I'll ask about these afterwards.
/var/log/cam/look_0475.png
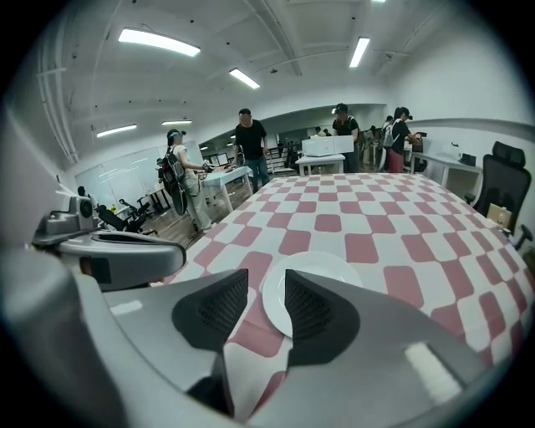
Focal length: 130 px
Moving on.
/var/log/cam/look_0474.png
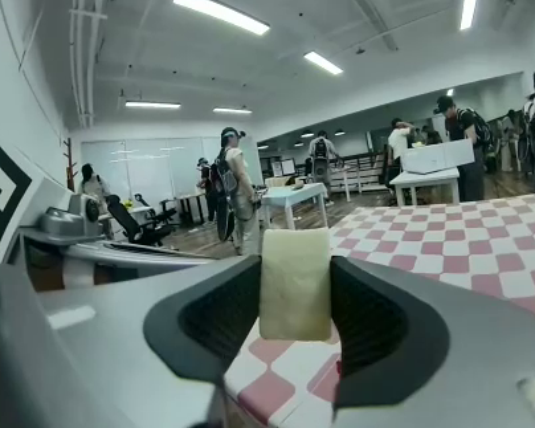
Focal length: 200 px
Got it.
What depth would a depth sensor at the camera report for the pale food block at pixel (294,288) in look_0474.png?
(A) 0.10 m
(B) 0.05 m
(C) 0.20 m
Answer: (A) 0.10 m
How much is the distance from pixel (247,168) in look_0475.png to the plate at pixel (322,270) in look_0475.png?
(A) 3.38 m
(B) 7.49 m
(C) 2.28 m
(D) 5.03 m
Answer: (C) 2.28 m
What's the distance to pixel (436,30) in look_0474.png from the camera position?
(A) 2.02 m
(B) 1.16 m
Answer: (A) 2.02 m
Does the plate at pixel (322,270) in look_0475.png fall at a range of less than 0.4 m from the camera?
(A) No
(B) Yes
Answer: (B) Yes
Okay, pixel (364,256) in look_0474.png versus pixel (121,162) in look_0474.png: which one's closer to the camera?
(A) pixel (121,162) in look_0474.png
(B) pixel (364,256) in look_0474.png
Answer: (B) pixel (364,256) in look_0474.png
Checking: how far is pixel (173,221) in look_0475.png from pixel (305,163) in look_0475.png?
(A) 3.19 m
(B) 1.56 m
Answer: (A) 3.19 m
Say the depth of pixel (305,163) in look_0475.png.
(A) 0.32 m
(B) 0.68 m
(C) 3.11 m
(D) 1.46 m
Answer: (D) 1.46 m
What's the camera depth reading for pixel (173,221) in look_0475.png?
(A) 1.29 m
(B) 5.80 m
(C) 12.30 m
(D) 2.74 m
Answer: (D) 2.74 m
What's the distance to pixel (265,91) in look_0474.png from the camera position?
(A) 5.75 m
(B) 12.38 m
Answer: (A) 5.75 m
